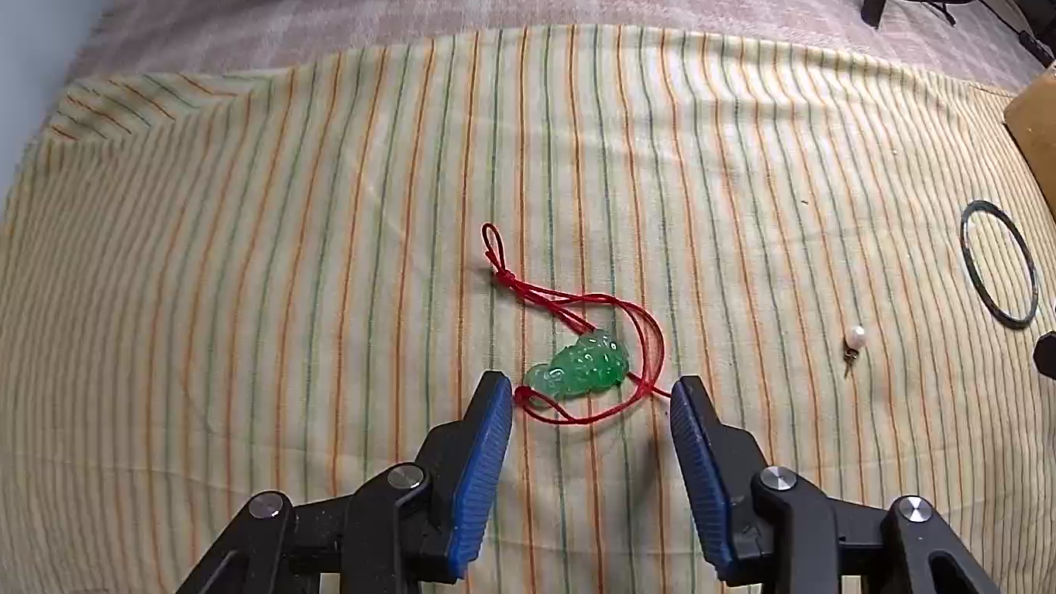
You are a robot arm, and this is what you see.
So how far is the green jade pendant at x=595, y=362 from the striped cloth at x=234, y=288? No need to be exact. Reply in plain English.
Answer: The actual distance between the green jade pendant at x=595, y=362 and the striped cloth at x=234, y=288 is close to 118 mm.
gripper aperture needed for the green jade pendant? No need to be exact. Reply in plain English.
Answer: The true width of the green jade pendant is 15 mm.
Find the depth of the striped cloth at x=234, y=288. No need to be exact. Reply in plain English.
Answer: Judging by eye, the striped cloth at x=234, y=288 is 123 mm from the camera.
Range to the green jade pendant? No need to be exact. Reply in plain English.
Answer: The distance from the camera to the green jade pendant is 135 mm.
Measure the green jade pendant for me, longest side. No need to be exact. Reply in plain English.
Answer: The object referred to as the green jade pendant is roughly 26 mm long.
